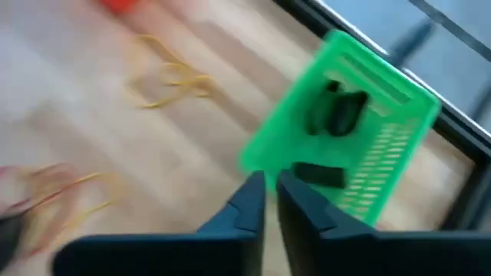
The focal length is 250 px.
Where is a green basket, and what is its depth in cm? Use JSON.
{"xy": [360, 130], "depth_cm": 25.9}
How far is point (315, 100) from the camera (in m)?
0.257
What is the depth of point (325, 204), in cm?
7.2
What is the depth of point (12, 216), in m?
0.206
